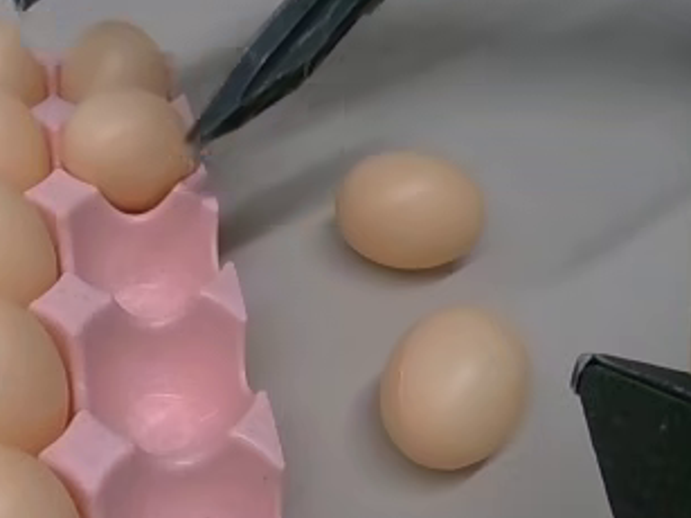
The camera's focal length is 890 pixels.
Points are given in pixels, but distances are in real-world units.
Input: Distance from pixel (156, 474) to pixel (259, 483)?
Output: 0.025 metres
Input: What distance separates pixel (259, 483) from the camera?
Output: 0.208 metres
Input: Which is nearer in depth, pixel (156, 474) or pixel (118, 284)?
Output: pixel (156, 474)
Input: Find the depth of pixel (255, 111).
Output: 0.257 metres
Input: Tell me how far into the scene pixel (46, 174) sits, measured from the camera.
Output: 0.262 metres
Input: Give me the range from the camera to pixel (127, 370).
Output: 0.235 metres
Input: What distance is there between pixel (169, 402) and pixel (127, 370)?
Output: 0.015 metres
